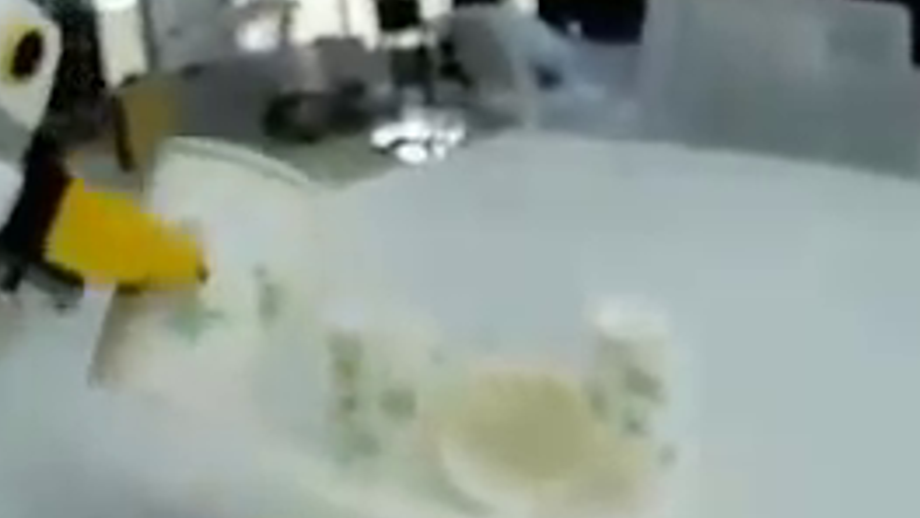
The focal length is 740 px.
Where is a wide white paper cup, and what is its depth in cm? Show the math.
Pixel: (180, 344)
Edge pixels: (182, 402), (260, 155)
Size in pixels = sqrt((260 - 182)^2 + (402 - 155)^2) = 259 px
Real size: about 8.0 cm
Distance from the camera = focal length * real size / size in pixels = 740 * 8.0 / 259 = 22.9 cm
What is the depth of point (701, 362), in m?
0.455
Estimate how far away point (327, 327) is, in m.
0.355
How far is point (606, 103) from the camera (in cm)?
227.2
